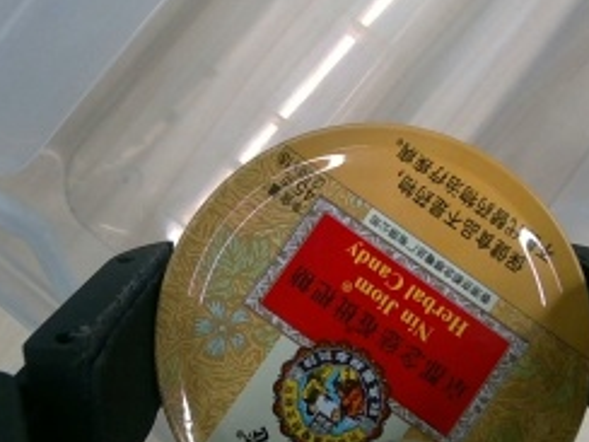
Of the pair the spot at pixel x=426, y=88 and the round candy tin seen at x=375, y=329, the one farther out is the spot at pixel x=426, y=88.
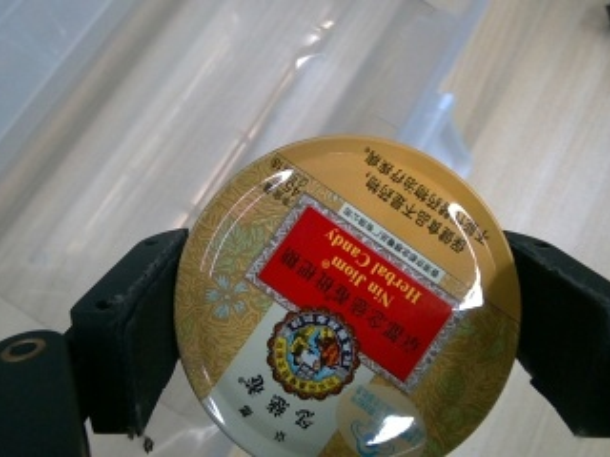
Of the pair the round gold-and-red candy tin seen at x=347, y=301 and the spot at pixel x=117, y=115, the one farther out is the spot at pixel x=117, y=115.
